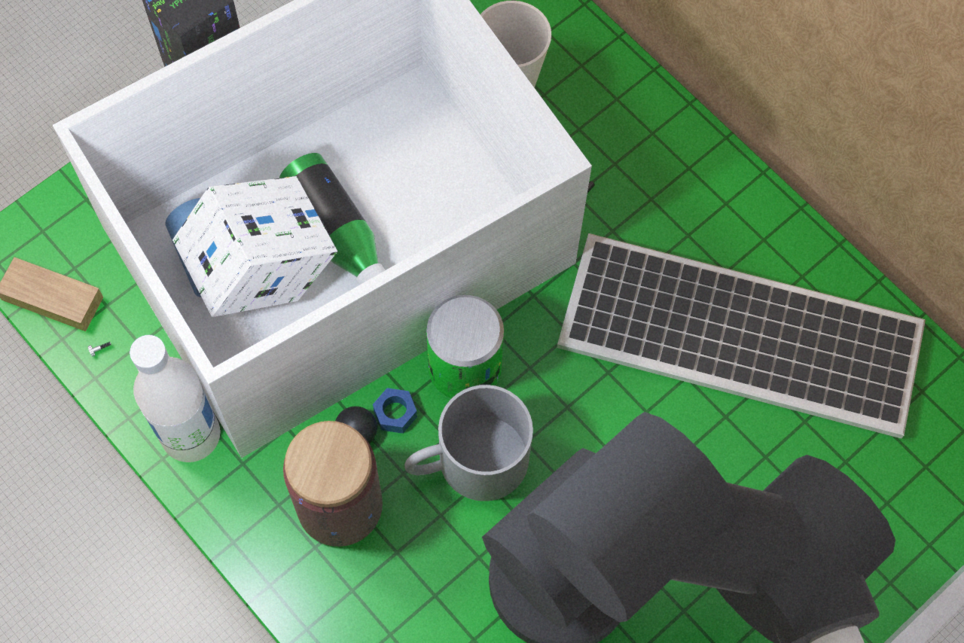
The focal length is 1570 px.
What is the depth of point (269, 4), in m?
2.619
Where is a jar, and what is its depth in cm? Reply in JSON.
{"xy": [334, 483], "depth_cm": 139.7}
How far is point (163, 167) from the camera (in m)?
1.603
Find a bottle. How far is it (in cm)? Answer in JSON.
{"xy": [173, 401], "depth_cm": 141.7}
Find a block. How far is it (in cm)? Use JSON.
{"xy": [50, 294], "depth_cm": 160.0}
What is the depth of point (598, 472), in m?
1.138
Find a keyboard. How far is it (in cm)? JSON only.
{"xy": [743, 335], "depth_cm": 159.9}
